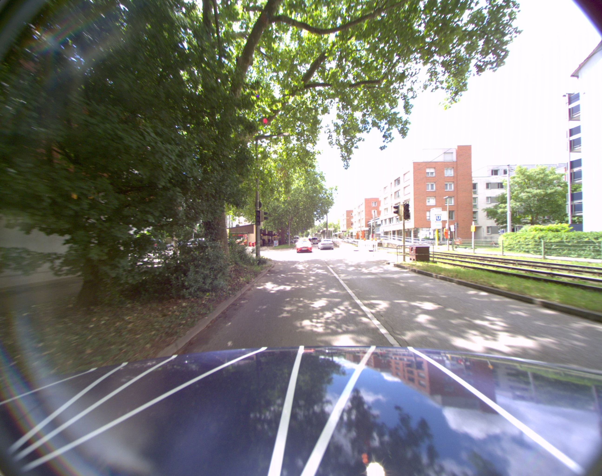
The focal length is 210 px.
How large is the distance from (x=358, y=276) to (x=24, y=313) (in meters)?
9.53

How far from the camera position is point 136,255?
3897 millimetres

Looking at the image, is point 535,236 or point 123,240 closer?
point 123,240

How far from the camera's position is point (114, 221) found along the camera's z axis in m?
3.72

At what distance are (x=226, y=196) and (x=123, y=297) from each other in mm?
3595

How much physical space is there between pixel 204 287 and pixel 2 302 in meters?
5.78

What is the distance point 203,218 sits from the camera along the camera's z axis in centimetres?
490

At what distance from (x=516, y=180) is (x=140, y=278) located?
47894mm

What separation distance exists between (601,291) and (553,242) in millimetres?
10012

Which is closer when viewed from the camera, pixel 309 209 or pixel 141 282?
pixel 141 282

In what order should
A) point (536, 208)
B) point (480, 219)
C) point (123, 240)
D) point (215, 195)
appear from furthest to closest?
point (480, 219) > point (536, 208) > point (215, 195) > point (123, 240)

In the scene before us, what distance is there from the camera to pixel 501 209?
3310cm

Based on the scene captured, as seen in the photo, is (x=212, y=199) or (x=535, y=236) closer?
(x=212, y=199)

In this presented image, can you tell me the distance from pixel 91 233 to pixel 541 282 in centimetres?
1157

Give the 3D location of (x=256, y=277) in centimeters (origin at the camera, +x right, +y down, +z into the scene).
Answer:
(-175, 143, 814)

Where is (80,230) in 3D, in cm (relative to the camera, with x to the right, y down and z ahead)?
(-324, -15, 309)

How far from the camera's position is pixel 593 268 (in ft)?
31.2

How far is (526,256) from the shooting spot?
13937 mm

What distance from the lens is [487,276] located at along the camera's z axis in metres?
7.97

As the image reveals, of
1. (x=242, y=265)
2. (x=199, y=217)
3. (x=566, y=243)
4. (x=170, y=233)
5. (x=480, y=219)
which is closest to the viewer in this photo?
(x=170, y=233)

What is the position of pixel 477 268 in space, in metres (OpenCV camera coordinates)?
(8.59, 1.38, 10.37)

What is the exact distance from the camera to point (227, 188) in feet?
17.0

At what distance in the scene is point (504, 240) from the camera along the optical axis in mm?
17818
